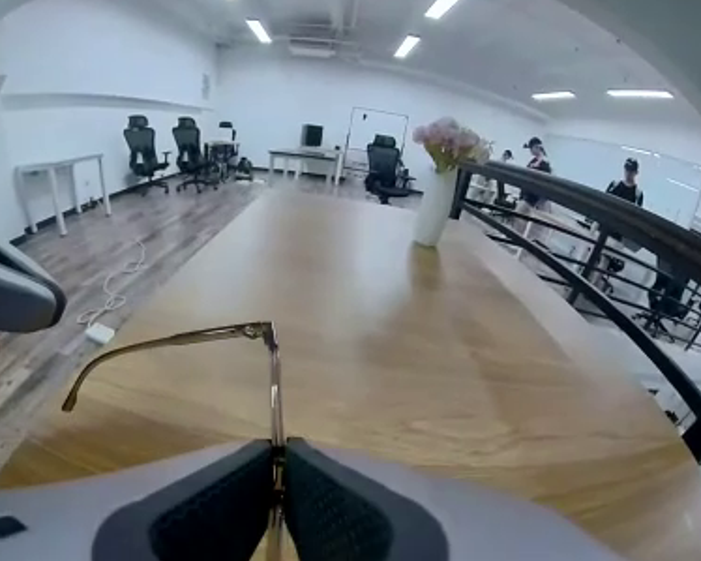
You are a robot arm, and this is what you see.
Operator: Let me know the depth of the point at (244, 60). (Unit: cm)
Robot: Looks like 469.0cm.
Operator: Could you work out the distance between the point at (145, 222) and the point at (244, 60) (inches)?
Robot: Roughly 175.3in in a straight line.
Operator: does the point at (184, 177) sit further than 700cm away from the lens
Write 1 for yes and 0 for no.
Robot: 0
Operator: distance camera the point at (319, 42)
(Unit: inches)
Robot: That's 176.4in.
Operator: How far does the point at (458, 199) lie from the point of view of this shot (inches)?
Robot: That's 58.5in.
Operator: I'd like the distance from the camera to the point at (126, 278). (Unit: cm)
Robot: Roughly 152.6cm from the viewpoint.
